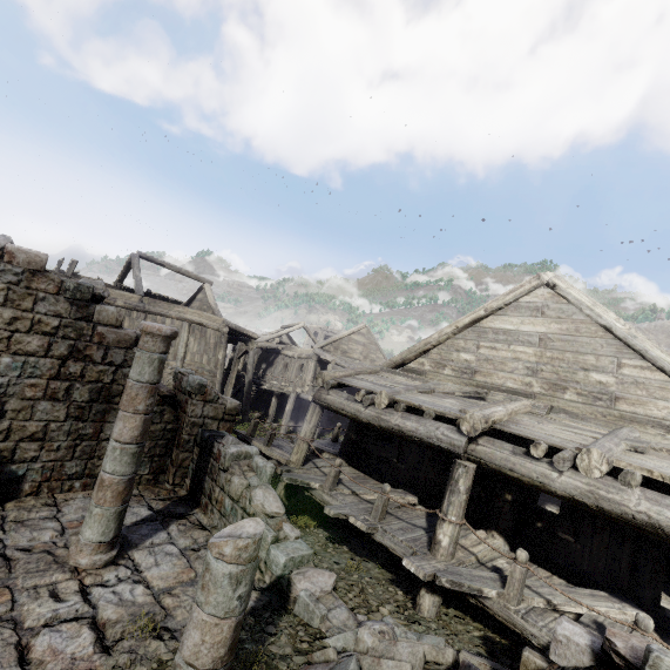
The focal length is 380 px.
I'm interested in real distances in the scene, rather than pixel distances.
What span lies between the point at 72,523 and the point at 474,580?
723 centimetres

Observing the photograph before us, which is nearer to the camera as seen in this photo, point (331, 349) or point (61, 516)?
point (61, 516)

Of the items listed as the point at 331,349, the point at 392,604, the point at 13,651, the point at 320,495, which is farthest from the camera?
the point at 331,349

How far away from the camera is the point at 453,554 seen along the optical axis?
669 cm

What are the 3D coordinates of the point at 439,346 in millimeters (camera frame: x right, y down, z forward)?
(2969, 379, 10873)

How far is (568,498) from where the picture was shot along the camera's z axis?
5.84m

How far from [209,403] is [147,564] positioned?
3892mm

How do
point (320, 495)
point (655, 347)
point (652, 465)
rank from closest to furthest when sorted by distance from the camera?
point (652, 465) → point (655, 347) → point (320, 495)

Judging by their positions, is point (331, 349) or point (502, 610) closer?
point (502, 610)

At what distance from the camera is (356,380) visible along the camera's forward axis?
10.3 metres

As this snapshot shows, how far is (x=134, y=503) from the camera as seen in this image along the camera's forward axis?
311 inches

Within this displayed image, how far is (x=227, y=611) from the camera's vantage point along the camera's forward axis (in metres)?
3.39

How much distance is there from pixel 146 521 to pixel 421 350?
8.16 meters

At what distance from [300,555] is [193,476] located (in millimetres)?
3785

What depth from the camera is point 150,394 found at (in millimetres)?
6070

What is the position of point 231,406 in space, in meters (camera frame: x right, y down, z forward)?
(-2.75, 1.93, 9.79)

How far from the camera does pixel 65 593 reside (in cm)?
505

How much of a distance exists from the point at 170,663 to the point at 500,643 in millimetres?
5058

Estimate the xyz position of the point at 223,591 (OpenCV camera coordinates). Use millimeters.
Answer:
(-1044, 2410, 3380)

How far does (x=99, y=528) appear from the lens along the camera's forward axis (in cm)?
570

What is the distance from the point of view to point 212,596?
3380mm

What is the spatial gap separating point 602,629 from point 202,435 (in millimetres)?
8226
